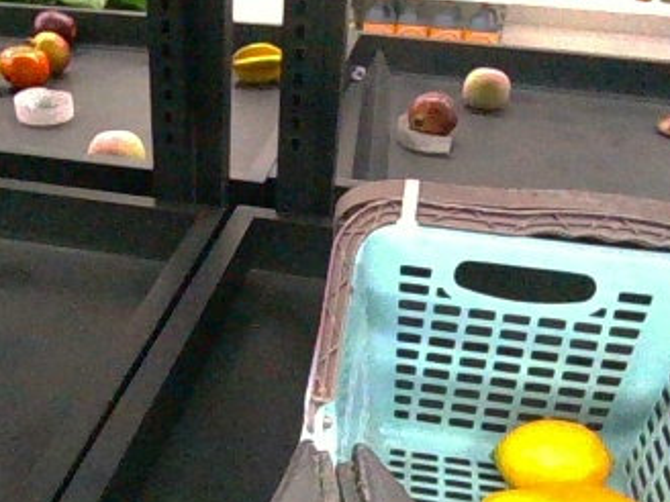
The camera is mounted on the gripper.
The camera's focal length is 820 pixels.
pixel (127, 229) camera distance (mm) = 939
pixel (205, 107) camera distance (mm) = 908
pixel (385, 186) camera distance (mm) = 445
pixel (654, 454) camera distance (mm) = 625
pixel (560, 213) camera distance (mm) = 435
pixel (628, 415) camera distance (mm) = 661
